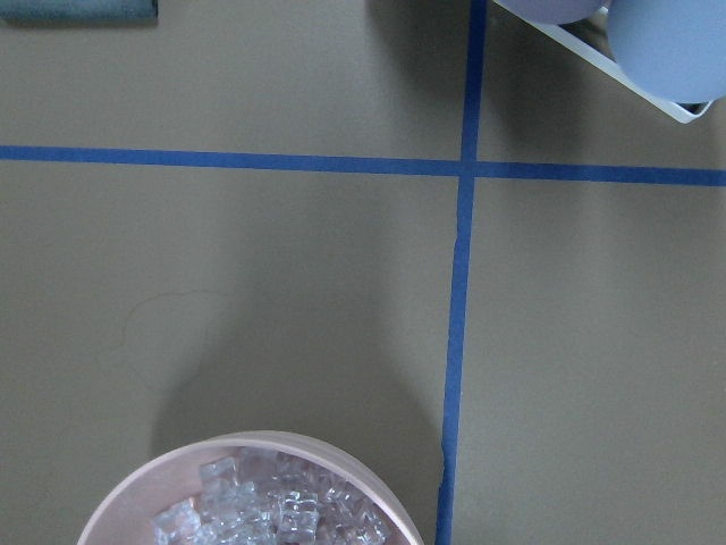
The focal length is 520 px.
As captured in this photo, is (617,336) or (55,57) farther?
(55,57)

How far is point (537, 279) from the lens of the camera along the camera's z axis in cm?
33.5

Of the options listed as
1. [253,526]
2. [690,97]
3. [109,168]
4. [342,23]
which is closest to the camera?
[690,97]

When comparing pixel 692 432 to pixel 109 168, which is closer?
pixel 692 432

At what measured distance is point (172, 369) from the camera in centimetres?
36.6

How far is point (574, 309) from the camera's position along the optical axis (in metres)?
0.332

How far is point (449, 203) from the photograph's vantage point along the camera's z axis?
34.0 centimetres

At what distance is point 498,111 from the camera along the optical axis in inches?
13.18

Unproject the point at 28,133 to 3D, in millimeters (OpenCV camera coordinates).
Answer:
(-241, -99, 376)

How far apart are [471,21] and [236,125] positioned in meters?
0.168

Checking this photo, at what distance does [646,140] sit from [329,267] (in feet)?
0.703

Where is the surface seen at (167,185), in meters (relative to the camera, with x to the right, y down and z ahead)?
(-0.137, -0.059, 0.364)

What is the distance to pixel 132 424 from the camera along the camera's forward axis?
0.371m

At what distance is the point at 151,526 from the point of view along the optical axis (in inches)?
12.64

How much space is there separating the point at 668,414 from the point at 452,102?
0.239 metres

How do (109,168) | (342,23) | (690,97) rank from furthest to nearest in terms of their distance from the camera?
(109,168)
(342,23)
(690,97)

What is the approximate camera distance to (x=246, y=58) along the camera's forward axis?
0.355 m

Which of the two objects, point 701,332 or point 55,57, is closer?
point 701,332

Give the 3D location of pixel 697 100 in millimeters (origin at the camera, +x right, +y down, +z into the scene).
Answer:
(166, -85, 262)

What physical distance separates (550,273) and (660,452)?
0.430ft

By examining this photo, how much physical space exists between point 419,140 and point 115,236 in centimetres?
22.2

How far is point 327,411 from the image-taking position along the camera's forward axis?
1.160 feet

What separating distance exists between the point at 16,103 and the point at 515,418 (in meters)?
0.412
